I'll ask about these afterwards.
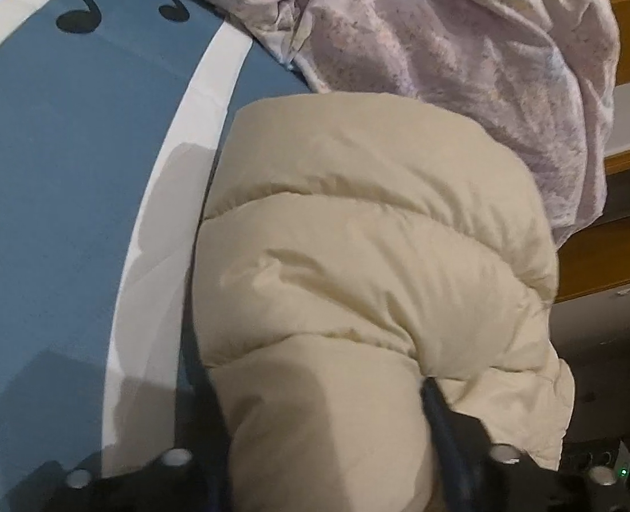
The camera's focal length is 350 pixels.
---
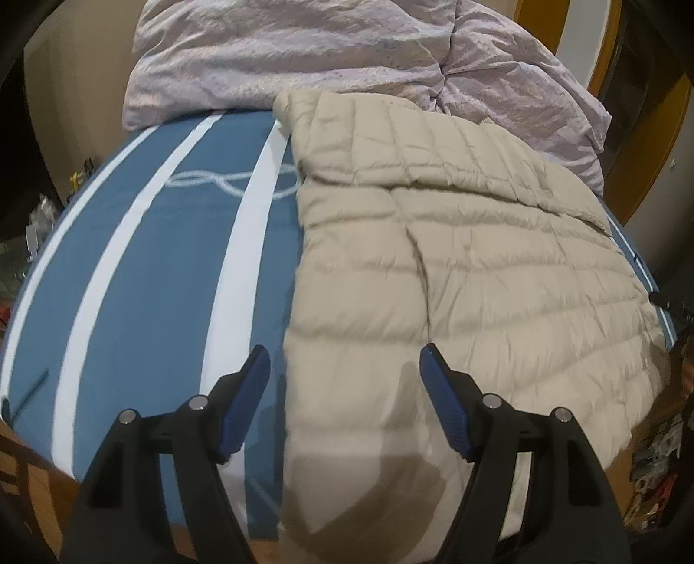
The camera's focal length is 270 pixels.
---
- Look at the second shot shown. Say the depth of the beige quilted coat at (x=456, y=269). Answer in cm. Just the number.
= 17.0
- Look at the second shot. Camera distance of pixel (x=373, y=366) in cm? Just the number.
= 12.3
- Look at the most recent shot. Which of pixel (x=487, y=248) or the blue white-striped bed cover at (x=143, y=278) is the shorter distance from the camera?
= blue white-striped bed cover at (x=143, y=278)
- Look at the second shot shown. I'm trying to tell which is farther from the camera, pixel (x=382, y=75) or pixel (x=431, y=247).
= pixel (x=382, y=75)
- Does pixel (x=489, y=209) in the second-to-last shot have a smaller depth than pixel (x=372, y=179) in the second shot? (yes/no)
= Yes.
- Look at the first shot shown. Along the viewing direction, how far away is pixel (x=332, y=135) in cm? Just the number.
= 11.9
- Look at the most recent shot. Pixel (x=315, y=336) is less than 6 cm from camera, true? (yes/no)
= No.
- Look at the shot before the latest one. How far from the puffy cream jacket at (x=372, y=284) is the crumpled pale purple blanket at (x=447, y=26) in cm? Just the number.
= 26.6
